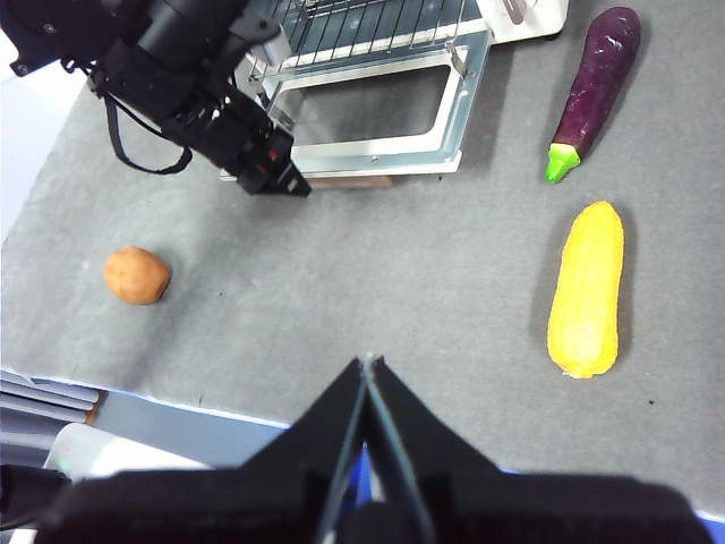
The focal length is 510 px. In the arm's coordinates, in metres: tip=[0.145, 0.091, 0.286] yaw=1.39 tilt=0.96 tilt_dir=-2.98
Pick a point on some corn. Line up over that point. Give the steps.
Corn: at (582, 320)
Going straight down, the gripper lands at: (541, 490)
Offset right in the picture ~ 0.051 m
Offset up in the picture ~ 0.101 m
Picture right, in the arm's axes = (cos(yaw), sin(yaw)) = (cos(1.39), sin(1.39)) = (0.180, 0.984)
Picture up, in the arm's axes = (-sin(yaw), cos(yaw)) = (-0.984, 0.180)
Move = offset right * picture right + offset up * picture up = 0.051 * (0.180, 0.984) + 0.101 * (-0.984, 0.180) = (-0.090, 0.068) m
Goal = tip + move = (0.145, 0.091) + (-0.090, 0.068) = (0.055, 0.159) m
Length of the move = sqrt((-0.090)**2 + 0.068**2) = 0.113 m
Lined up before the move (within 0.02 m)? 0.113 >= 0.02, so no
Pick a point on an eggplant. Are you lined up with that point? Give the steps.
Eggplant: at (613, 34)
Going straight down, the gripper lands at: (541, 490)
Offset right in the picture ~ 0.120 m
Offset up in the picture ~ 0.343 m
Picture right, in the arm's axes = (cos(yaw), sin(yaw)) = (cos(1.39), sin(1.39)) = (0.180, 0.984)
Picture up, in the arm's axes = (-sin(yaw), cos(yaw)) = (-0.984, 0.180)
Move = offset right * picture right + offset up * picture up = 0.120 * (0.180, 0.984) + 0.343 * (-0.984, 0.180) = (-0.316, 0.180) m
Goal = tip + move = (0.145, 0.091) + (-0.316, 0.180) = (-0.171, 0.271) m
Length of the move = sqrt((-0.316)**2 + 0.180**2) = 0.364 m
Lined up (within 0.02 m)? 0.364 >= 0.02, so no
